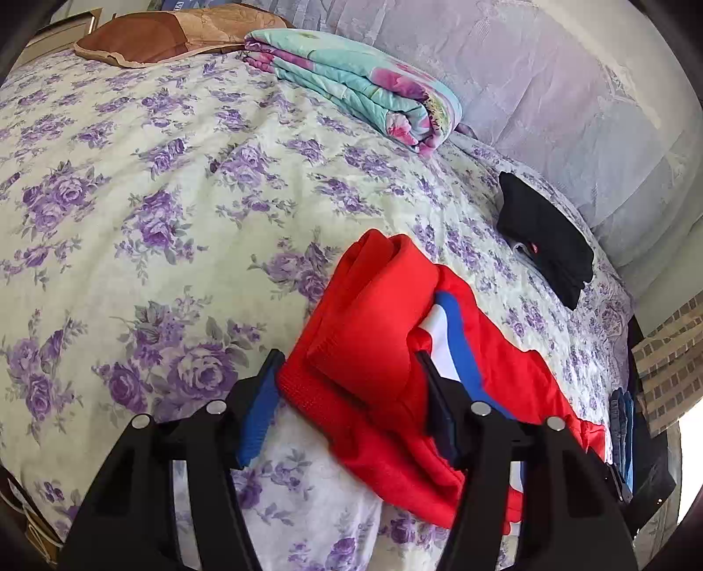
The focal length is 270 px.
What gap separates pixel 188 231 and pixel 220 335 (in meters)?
0.066

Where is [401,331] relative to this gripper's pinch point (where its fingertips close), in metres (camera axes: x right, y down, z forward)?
(0.022, -0.018, -0.024)

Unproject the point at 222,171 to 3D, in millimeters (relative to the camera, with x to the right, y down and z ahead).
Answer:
(-90, -85, 166)

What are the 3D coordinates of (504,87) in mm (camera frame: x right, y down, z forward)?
(451, -584, 515)

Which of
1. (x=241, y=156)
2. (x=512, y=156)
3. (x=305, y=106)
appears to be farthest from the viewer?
(x=512, y=156)

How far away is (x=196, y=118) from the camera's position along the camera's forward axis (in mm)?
193

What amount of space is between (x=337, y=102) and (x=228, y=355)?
1.487 ft

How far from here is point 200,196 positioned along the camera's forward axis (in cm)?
14.7

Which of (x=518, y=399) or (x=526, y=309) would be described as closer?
(x=518, y=399)

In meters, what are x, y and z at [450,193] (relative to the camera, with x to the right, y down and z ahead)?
(0.168, -0.157, 0.401)

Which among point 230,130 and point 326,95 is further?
point 326,95

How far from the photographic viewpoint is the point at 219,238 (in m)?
0.140

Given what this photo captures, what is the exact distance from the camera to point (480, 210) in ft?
1.431

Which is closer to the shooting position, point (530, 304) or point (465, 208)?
point (530, 304)

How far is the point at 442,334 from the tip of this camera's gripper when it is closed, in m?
0.051

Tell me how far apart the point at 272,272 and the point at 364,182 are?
15.8 centimetres

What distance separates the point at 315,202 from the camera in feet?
0.656

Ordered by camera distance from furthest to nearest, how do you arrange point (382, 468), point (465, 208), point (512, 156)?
point (512, 156) → point (465, 208) → point (382, 468)

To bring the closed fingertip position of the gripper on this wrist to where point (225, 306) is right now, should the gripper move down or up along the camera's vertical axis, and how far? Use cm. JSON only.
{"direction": "up", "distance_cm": 2.7}

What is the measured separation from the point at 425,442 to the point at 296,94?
434 millimetres

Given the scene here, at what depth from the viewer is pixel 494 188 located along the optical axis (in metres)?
0.590

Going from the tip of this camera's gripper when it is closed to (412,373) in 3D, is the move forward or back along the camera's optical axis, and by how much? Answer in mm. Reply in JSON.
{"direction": "back", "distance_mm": 32}

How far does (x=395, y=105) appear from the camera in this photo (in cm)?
36.0

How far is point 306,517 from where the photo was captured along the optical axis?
80 mm

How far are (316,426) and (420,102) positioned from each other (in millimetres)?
455

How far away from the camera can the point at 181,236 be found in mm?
127

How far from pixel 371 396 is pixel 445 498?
0.079 m
